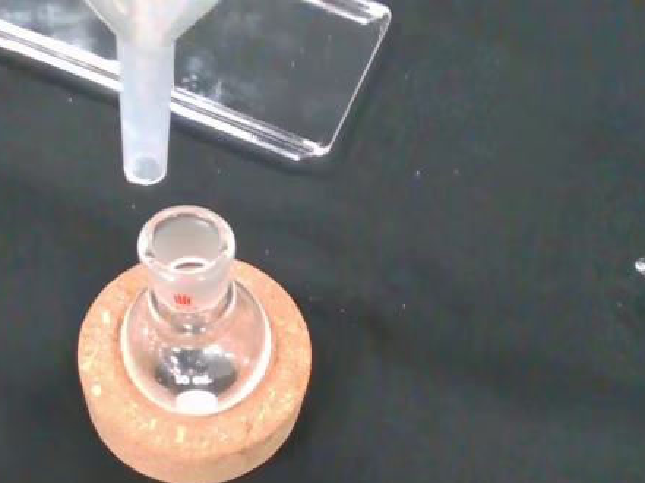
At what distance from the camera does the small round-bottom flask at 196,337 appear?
Its depth is about 276 mm.
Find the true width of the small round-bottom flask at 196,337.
I'd put it at 43 mm.
